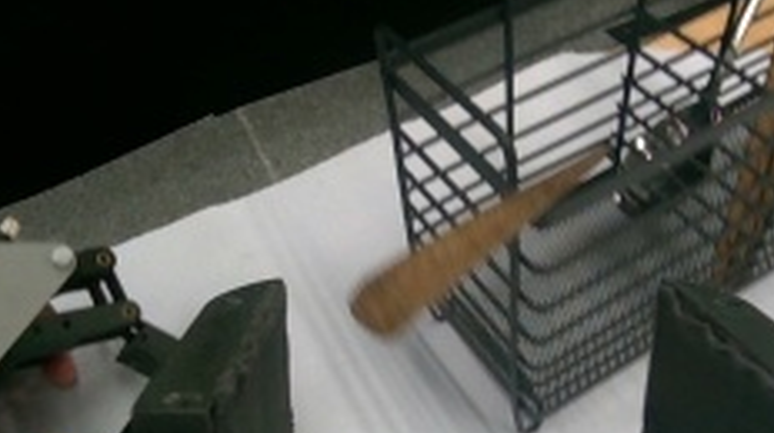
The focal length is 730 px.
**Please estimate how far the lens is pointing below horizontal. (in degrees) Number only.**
45

